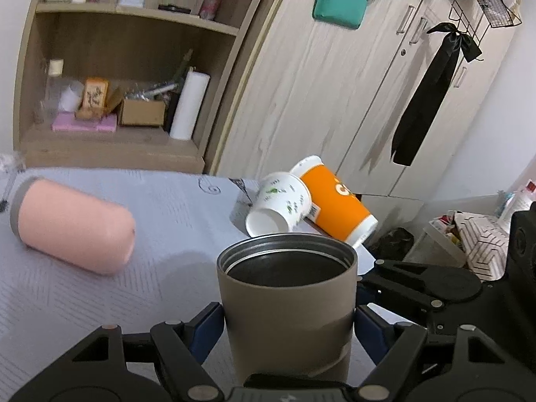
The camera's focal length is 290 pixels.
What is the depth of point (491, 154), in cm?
106.7
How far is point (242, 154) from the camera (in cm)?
67.0
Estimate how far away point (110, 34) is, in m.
0.539
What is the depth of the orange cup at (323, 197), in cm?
40.1
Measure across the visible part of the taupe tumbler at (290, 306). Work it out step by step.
True size: about 5.9 cm
Opposite edges: (224, 308), (354, 306)
Size in pixels = sqrt((354 - 224)^2 + (308 - 306)^2) = 130 px
